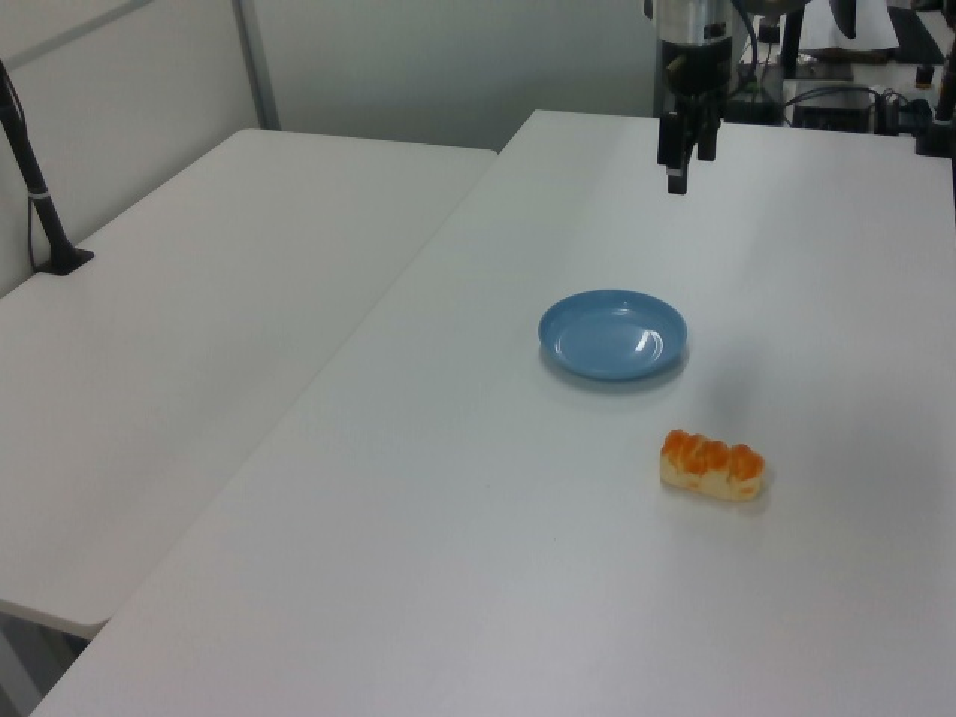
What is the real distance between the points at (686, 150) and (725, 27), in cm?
13.5
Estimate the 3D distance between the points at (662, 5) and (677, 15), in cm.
2.2
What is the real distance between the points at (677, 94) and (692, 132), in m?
0.05
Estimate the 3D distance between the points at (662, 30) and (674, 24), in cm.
2.0
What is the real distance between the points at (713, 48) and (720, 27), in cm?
3.2
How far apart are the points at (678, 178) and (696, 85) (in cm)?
10.4
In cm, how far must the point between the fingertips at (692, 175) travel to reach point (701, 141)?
5.0
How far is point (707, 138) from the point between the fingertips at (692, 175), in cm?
5.3
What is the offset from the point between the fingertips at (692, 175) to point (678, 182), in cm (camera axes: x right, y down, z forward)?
-2.7, 1.8, -4.9
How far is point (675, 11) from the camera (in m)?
0.94
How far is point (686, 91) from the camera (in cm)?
99.4
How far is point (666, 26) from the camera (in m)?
0.96
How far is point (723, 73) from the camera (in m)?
0.99
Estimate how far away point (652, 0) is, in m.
1.00
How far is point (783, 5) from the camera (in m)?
0.83
